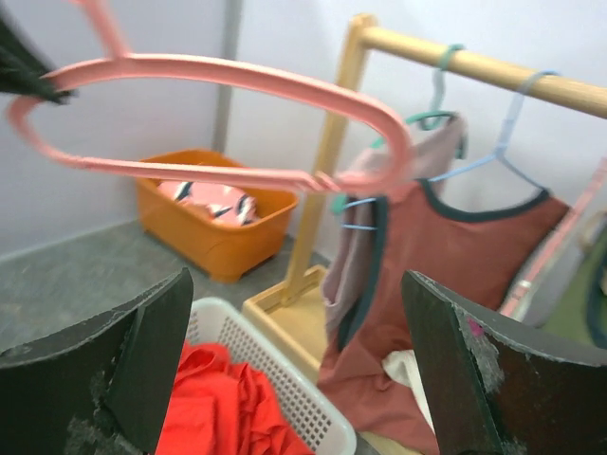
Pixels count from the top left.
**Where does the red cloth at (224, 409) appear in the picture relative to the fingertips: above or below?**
In the picture, the red cloth at (224, 409) is below the fingertips.

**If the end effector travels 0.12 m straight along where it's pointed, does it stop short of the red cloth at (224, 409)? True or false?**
false

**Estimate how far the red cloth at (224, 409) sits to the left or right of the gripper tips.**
Relative to the jaws, the side-to-side position of the red cloth at (224, 409) is 101 mm left.

